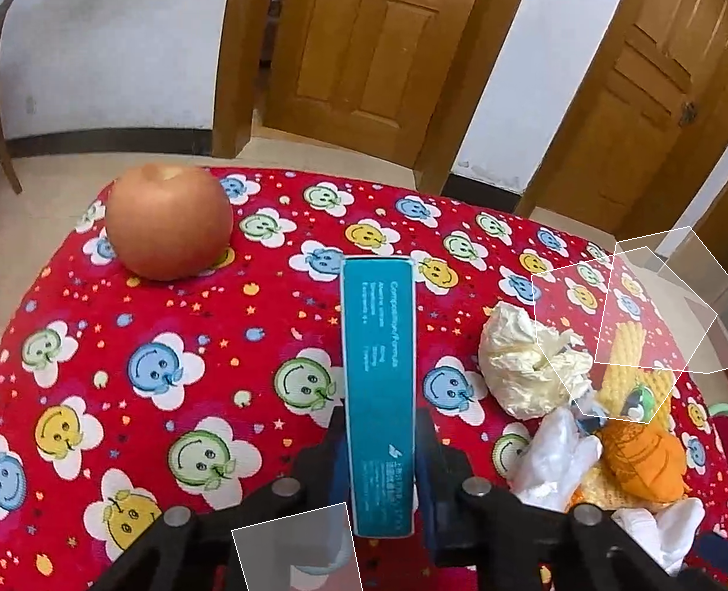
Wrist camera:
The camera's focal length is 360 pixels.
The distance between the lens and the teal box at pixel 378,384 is 9.3 cm.
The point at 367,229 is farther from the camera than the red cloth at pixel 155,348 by 10.2 cm.
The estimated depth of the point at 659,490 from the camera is 11.0 cm.
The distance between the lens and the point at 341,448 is 9.3 cm.
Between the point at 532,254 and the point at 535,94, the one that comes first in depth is the point at 532,254.
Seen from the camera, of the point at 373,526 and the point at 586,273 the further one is the point at 586,273.
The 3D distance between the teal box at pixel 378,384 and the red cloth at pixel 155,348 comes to 12.3 cm.
